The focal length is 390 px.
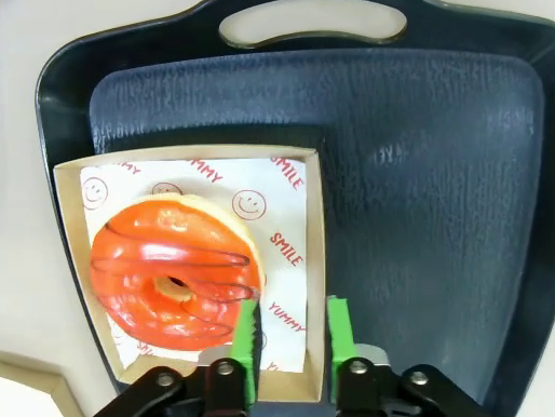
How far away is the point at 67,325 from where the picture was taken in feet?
0.84

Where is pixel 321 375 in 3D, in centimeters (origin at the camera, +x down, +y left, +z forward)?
(9.2, -2.4, 20.2)

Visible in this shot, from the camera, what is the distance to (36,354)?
0.27 m

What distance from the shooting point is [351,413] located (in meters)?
0.08

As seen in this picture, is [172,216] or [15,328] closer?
[172,216]

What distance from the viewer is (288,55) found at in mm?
178

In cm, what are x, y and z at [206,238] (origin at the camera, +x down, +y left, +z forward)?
(1.3, 3.2, 17.3)

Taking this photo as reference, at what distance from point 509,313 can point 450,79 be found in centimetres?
15.1

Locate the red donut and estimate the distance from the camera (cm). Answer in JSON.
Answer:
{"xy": [134, 253], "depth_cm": 17.4}

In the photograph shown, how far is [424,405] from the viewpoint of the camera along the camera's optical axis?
8.5 centimetres

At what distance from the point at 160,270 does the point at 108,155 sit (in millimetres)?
62

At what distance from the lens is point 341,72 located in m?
0.18

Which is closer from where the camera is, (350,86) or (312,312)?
(350,86)

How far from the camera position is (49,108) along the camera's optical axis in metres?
0.18

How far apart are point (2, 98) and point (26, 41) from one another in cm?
4.0

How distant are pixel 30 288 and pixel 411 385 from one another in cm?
26.9

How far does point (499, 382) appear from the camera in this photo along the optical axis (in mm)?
229

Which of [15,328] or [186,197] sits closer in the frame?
[186,197]
